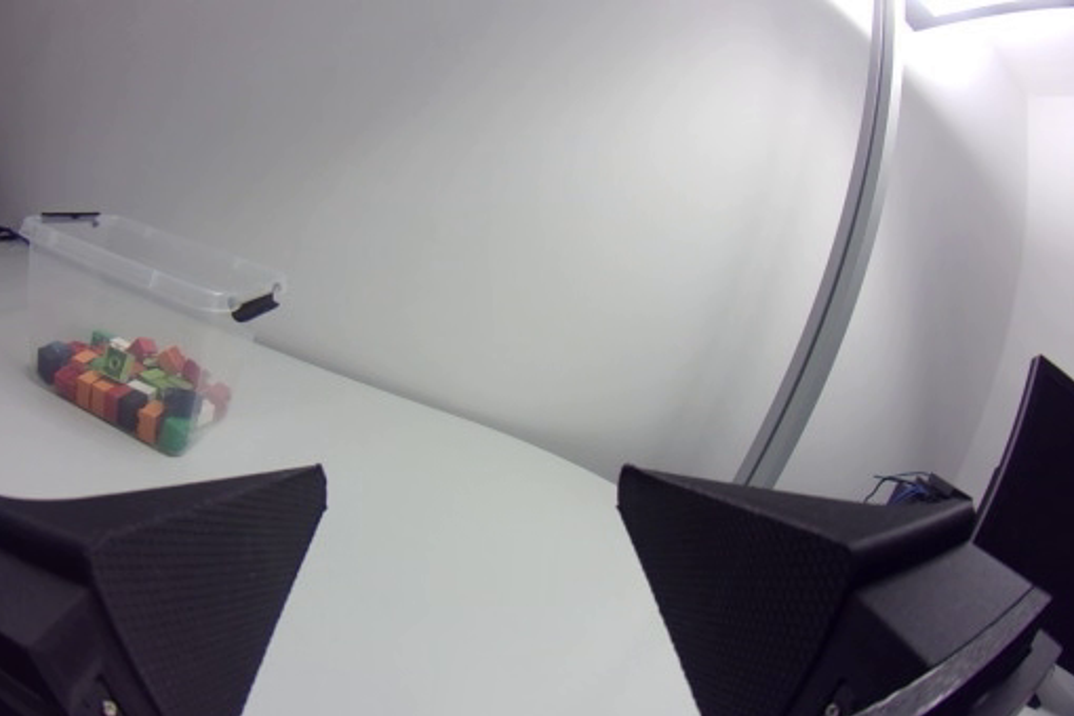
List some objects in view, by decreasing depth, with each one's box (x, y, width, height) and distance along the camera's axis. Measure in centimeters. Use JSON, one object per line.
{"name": "colored cube", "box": [156, 417, 36, 38], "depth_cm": 38.7}
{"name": "colored cube", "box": [137, 400, 27, 44], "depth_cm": 38.0}
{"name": "colored cube", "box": [160, 387, 38, 32], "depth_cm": 38.0}
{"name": "colored cube", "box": [116, 390, 34, 42], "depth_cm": 37.9}
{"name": "colored cube", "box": [99, 345, 36, 38], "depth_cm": 36.3}
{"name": "clear plastic box", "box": [21, 215, 263, 240], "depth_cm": 35.0}

